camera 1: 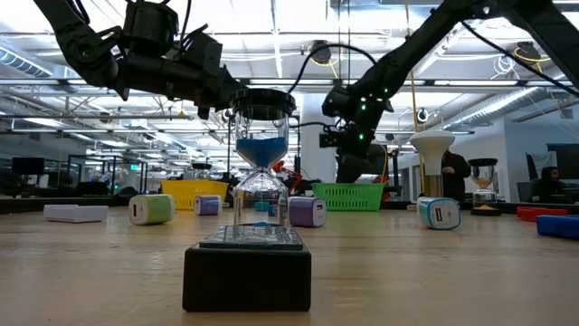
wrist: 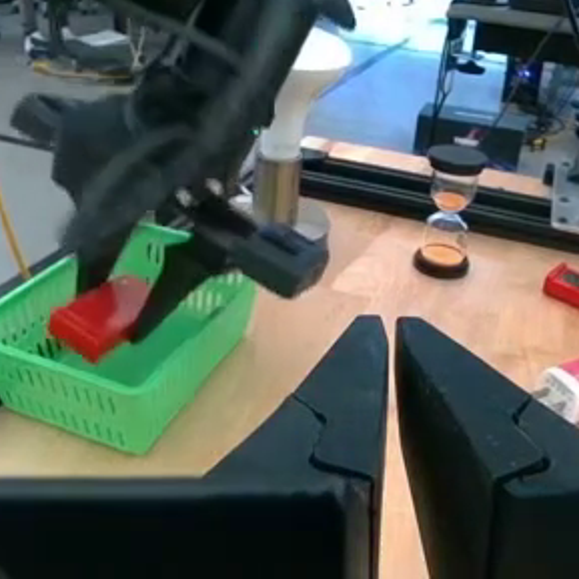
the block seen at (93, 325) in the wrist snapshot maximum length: 0.057 m.
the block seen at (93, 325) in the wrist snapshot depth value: 0.334 m.
